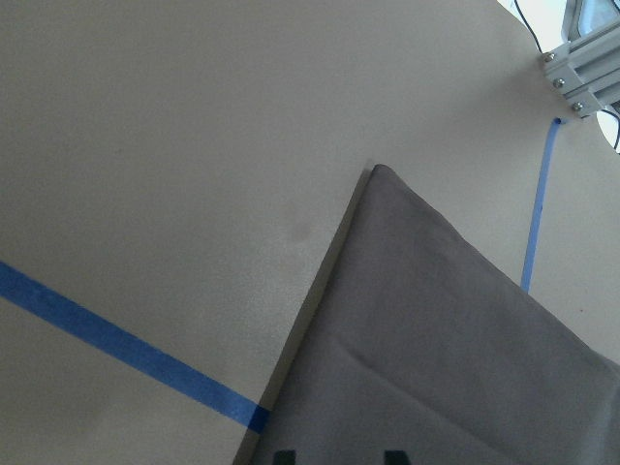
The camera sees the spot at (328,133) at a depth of twenty-six centimetres.
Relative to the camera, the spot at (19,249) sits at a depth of sixteen centimetres.
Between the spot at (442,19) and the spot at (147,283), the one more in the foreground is the spot at (147,283).
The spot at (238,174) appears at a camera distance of twenty-two centimetres.
